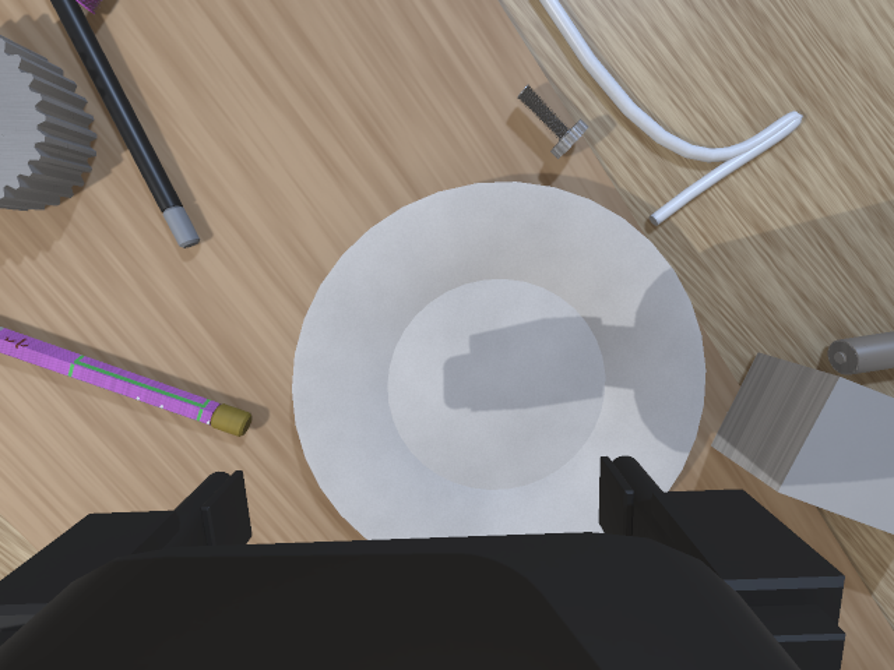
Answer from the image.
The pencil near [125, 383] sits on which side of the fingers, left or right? The pencil near [125, 383]? left.
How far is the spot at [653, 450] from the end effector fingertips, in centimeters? I estimate 10.7 cm.
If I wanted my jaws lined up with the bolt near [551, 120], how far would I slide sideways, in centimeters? Close to 4.2 cm right.
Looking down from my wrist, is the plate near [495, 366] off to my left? No.
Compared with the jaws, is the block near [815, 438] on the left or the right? From what I can see, right.
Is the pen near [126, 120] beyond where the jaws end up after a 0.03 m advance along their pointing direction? Yes.
